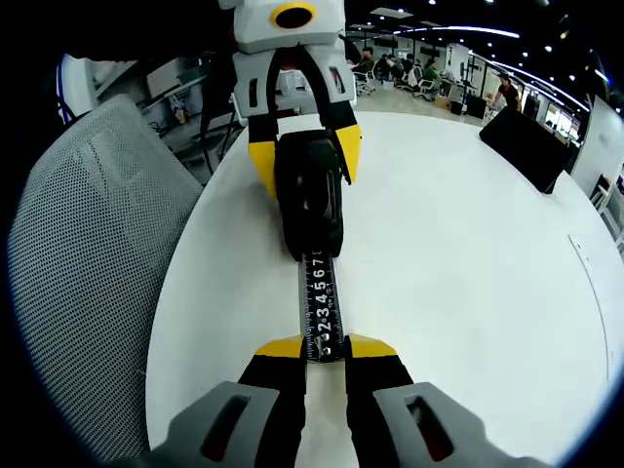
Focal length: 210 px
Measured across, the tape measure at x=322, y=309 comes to 23 millimeters.
